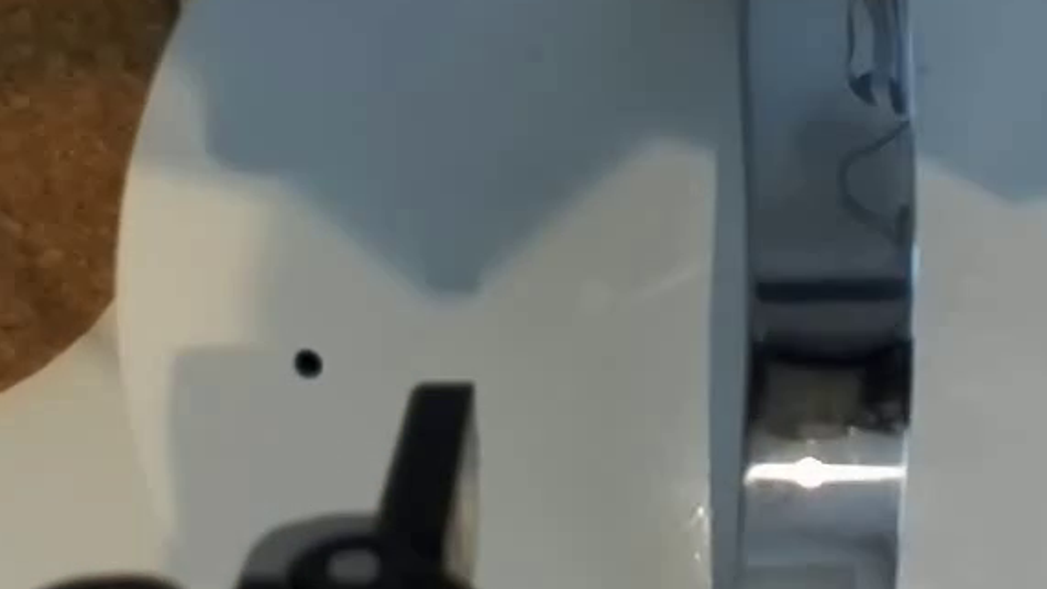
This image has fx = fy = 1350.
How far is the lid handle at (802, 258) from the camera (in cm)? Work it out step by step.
Physical span ≈ 2.1 cm
Edge pixels: (742, 257), (911, 260)
Span in the image = √((911 − 742)² + (260 − 257)²) = 169 px
Distance = focal length × physical span ÷ span in the image = 1350 × 2.1 ÷ 169 = 16.8 cm
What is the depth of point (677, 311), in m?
0.197
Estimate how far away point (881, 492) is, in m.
0.172
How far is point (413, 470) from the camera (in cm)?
13.4
